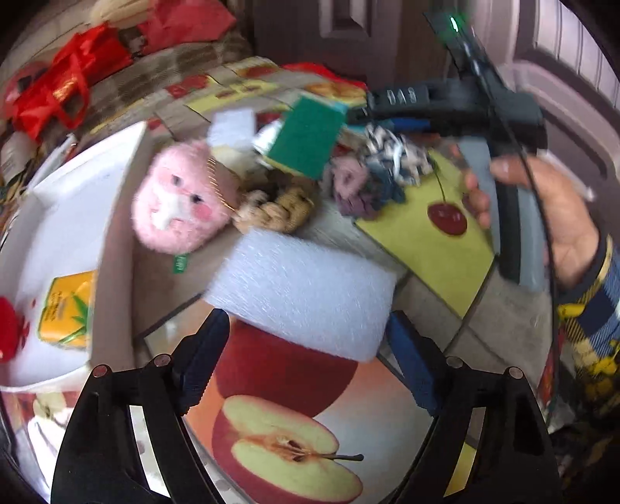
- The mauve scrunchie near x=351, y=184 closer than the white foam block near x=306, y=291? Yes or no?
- No.
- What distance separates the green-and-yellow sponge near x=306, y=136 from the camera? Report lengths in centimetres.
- About 15.2 cm.
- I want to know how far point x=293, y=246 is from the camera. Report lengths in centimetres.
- The depth is 12.1 cm.
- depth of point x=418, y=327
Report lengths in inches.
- 4.8 in or so.
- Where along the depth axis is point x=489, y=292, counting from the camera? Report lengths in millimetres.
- Point x=489, y=292 sits about 131 mm away.
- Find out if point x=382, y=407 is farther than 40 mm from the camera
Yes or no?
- Yes.
